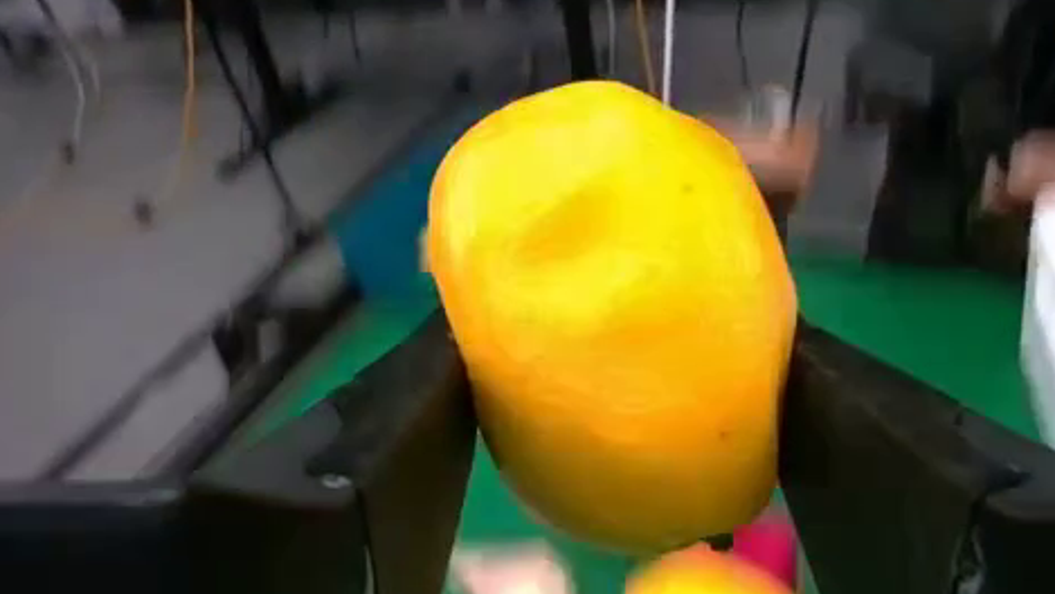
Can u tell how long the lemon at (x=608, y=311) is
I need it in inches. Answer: 2.3 inches
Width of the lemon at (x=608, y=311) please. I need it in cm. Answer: 4.1 centimetres
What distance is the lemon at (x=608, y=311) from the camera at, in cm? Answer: 8.0 centimetres
